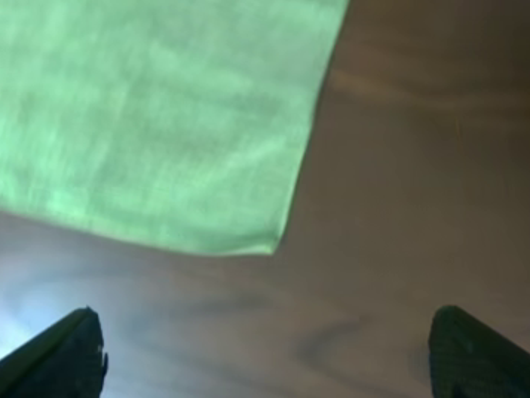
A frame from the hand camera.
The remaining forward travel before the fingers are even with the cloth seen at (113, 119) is 0.296m.
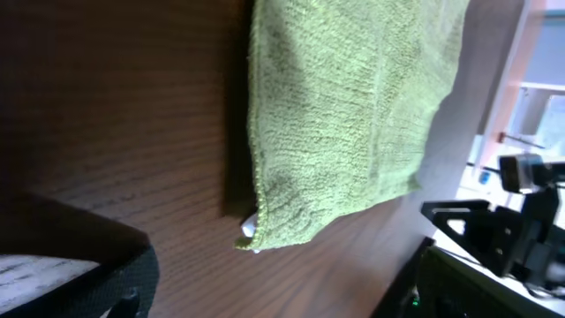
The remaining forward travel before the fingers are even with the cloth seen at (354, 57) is 0.095m.
